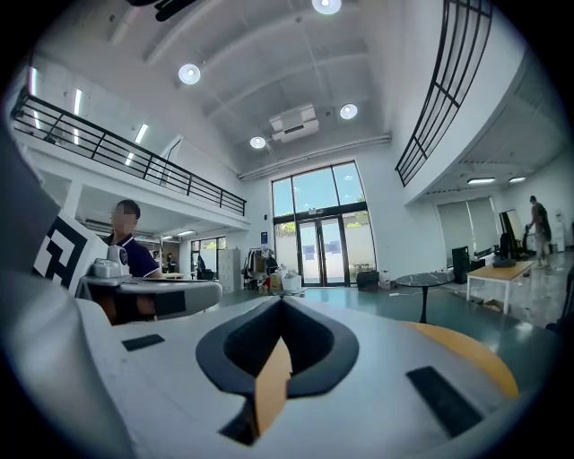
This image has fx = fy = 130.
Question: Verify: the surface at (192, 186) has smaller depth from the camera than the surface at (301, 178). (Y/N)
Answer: Y.

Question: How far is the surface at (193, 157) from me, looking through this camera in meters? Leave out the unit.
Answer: 3.51

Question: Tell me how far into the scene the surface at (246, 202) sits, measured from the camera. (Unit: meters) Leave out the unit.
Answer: 5.53

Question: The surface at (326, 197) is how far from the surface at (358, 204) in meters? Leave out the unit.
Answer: 1.10

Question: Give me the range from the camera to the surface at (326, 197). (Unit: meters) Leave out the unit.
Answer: 4.47

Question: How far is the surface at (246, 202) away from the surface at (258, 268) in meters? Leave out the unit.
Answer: 2.82

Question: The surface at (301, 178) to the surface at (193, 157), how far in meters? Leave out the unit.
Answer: 3.86

